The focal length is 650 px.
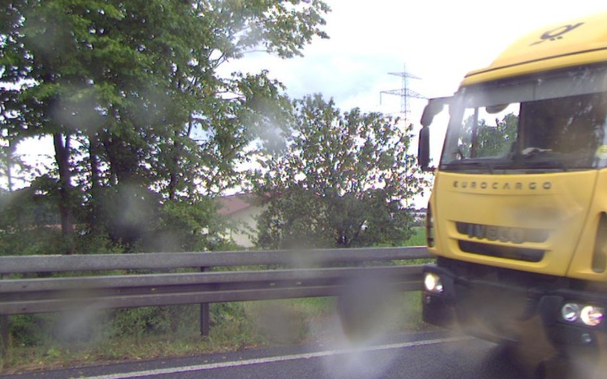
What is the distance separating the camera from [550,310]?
5.99m

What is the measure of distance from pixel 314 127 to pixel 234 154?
18.4 metres

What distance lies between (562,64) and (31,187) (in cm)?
696

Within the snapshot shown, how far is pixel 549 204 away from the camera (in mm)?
5986

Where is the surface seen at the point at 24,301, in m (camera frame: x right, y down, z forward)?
(-2.52, 0.98, 5.89)

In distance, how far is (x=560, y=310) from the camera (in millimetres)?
5889

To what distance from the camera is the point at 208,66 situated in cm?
1151

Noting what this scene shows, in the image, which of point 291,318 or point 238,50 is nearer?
point 238,50

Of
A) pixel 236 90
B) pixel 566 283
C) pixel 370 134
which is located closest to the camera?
pixel 566 283

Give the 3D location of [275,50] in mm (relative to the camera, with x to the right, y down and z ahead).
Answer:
(-520, -2440, 11947)

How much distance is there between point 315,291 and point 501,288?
2.04 m

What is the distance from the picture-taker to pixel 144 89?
9.87 meters

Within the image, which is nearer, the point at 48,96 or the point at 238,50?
the point at 48,96

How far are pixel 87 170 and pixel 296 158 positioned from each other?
2124 cm

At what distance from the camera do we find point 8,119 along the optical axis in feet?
28.2

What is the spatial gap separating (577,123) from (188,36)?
17.4 feet

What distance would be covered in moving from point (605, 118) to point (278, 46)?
20.2 feet

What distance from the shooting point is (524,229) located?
6323 millimetres

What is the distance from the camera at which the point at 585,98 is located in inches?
241

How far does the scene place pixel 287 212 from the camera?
3127 cm

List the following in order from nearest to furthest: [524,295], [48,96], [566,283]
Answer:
[566,283] < [524,295] < [48,96]

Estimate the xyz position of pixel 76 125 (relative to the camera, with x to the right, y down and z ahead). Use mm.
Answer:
(-3101, -831, 8914)
